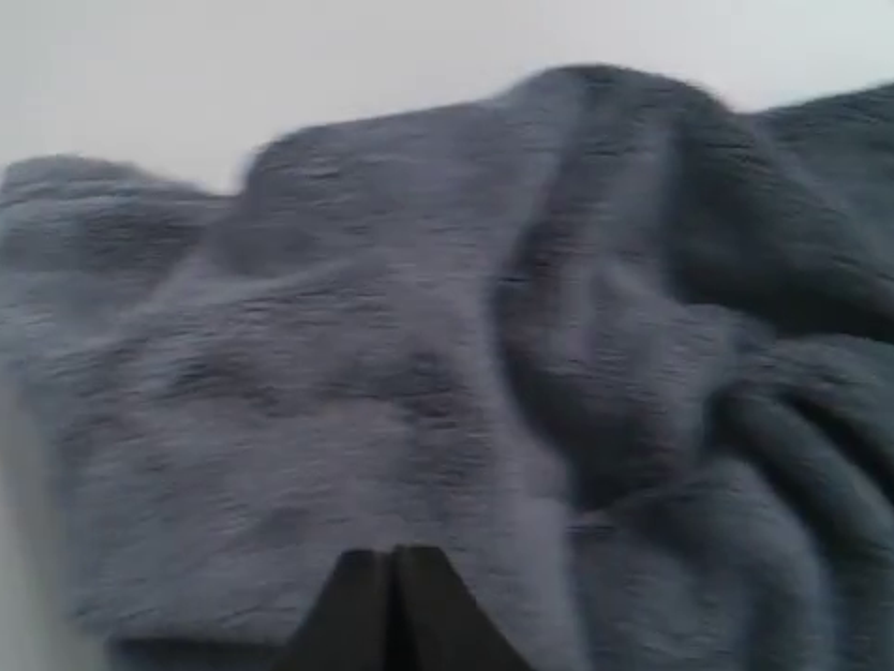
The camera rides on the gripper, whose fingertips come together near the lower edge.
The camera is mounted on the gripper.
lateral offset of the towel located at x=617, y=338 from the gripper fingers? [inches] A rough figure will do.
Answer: 2 inches to the right
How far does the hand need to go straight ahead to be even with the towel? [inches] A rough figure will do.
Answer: ~5 inches
